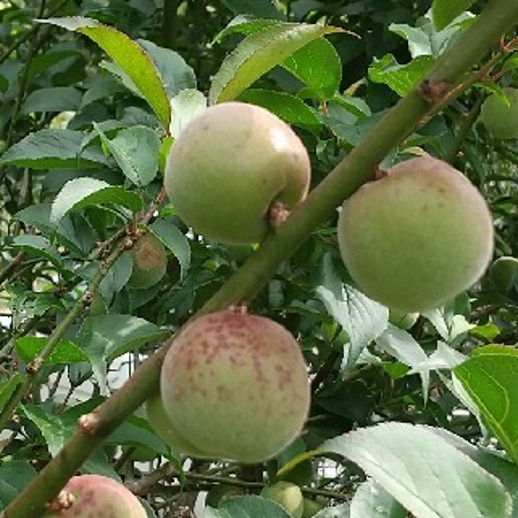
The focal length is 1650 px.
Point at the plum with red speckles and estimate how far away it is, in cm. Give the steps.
Location: (415, 236)
Edge pixels: (349, 273), (483, 199)
Span in the image = √((483 − 349)² + (273 − 199)²) = 153 px
Actual span ≈ 3.8 cm
Distance from the camera = focal length × actual span ÷ span in the image = 1650 × 3.8 ÷ 153 = 41.0 cm
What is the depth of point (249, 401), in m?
0.405
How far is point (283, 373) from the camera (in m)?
0.410
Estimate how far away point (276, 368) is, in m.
0.408
